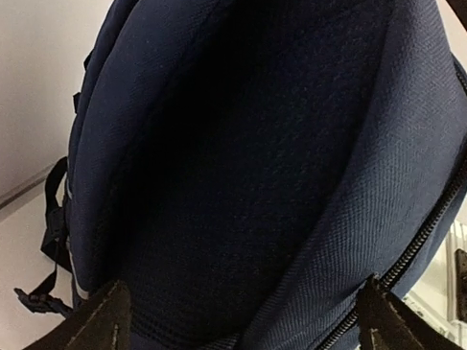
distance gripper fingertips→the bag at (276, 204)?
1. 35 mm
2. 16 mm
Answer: 1. 35 mm
